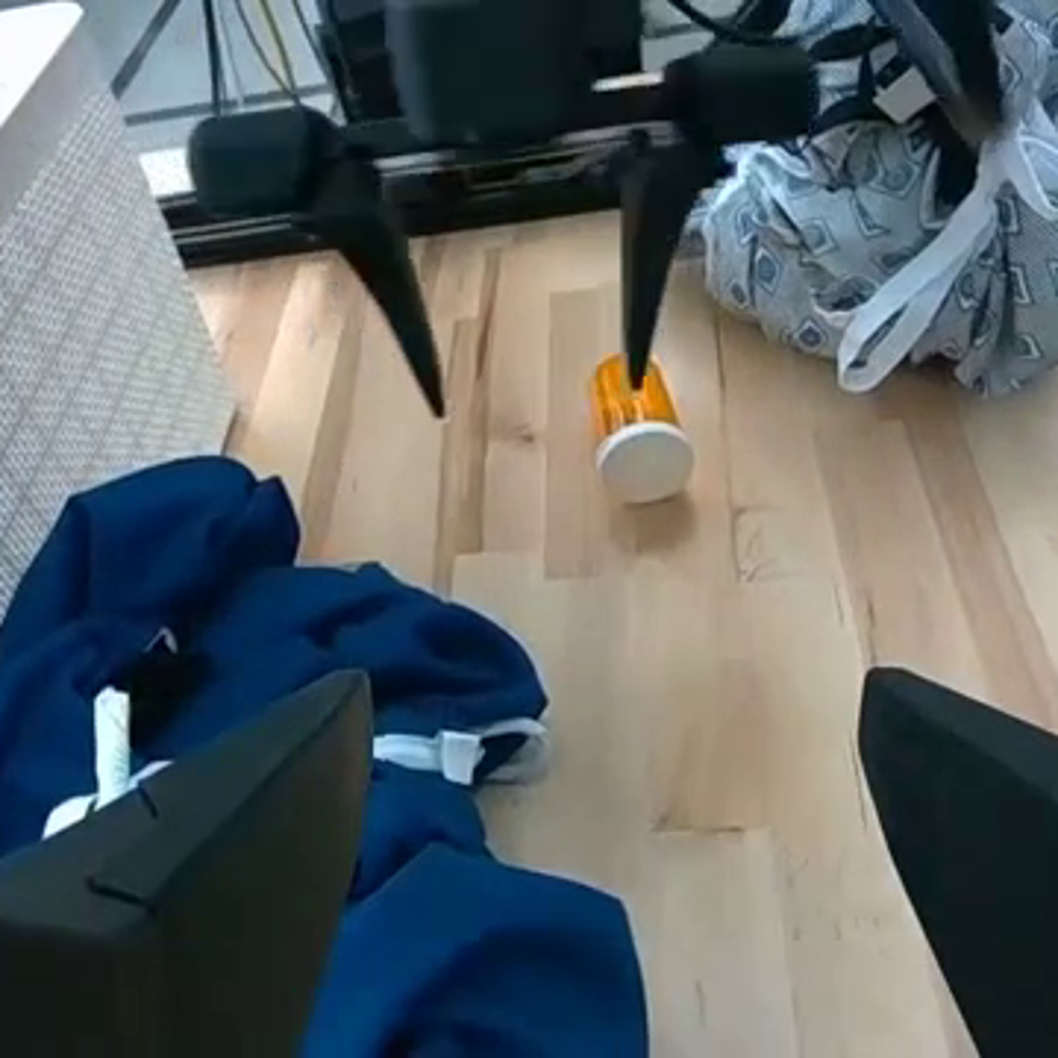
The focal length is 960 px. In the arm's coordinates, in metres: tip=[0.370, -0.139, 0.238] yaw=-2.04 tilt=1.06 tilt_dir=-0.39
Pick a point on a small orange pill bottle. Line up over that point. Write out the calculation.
Small orange pill bottle: pixel (636, 427)
Spot straight below the gripper: below the image
Error right in the image ≈ 0.005 m
Error up in the image ≈ 0.269 m
Image right, in the arm's axes = (cos(yaw), sin(yaw)) = (cos(-2.04), sin(-2.04)) = (-0.452, -0.892)
Image up, in the arm's axes = (-sin(yaw), cos(yaw)) = (0.892, -0.452)
Move = error right × image right + error up × image up = 0.005 × (-0.452, -0.892) + 0.269 × (0.892, -0.452) = (0.238, -0.126) m
Target = tip + move = (0.370, -0.139) + (0.238, -0.126) = (0.608, -0.265) m
Length of the move = √(0.238² + (-0.126)²) = 0.269 m
Already lined up (within 0.02 m)? 0.269 ≥ 0.02, so no
